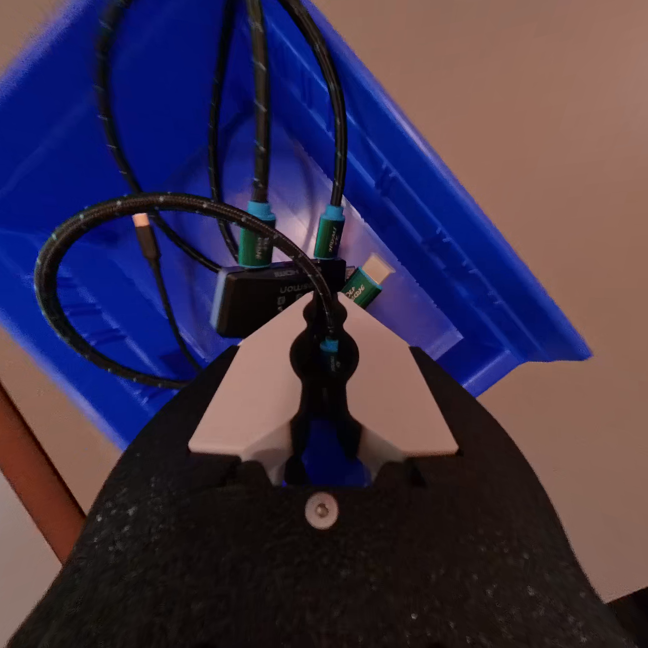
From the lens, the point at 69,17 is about 12.2 centimetres away.
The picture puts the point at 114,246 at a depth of 23.4 centimetres.
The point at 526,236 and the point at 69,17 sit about 30.5 centimetres from each other.
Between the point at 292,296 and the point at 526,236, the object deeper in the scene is the point at 526,236.
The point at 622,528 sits 24.3 centimetres from the camera.
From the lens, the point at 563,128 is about 21.4 centimetres away.
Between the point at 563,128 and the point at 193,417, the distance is 31.9 centimetres.
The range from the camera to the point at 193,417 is 7.1 centimetres.
